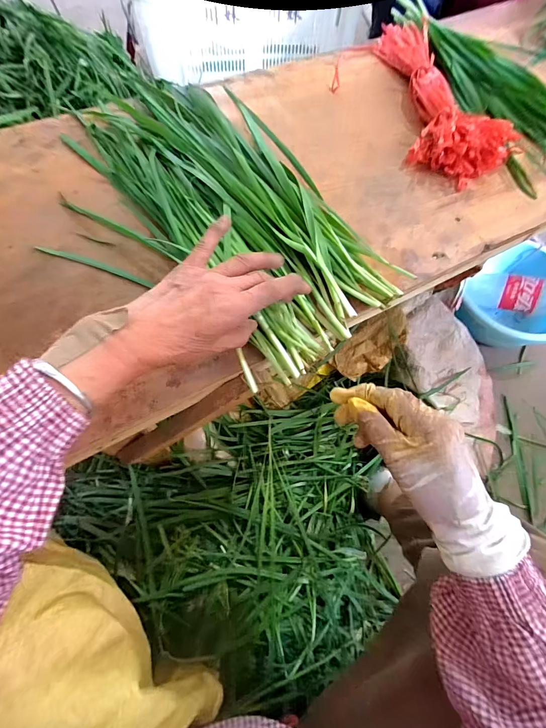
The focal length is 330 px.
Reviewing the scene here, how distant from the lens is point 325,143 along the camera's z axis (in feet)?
1.50

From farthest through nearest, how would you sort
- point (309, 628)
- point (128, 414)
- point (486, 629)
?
point (309, 628) → point (128, 414) → point (486, 629)

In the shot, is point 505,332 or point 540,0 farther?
point 505,332

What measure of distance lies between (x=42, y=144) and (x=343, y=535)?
28.84 inches

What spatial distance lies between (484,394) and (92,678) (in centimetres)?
84.3

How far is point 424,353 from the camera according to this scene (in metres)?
0.72

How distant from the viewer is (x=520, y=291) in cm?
76.7

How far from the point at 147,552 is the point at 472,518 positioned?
485 millimetres

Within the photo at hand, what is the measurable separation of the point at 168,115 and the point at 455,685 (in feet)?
2.06

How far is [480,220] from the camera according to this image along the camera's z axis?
399 mm

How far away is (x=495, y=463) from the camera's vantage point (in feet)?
2.39

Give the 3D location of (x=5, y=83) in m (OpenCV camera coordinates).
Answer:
(-0.509, -0.534, 0.635)

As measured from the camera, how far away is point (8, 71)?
652mm

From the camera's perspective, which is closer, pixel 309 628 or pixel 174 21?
pixel 309 628

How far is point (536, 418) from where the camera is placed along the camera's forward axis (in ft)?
2.52

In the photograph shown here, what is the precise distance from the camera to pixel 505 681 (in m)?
0.22

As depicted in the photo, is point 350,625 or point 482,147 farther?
point 350,625

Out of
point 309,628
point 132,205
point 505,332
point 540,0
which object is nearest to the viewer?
point 132,205

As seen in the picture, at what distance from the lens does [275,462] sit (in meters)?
0.58

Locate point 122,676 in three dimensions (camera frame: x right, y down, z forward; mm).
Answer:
(-126, 261, 278)

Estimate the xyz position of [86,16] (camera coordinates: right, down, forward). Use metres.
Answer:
(-0.803, -1.498, 1.438)

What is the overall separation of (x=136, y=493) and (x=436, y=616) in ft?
1.46

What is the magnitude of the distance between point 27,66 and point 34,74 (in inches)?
0.54
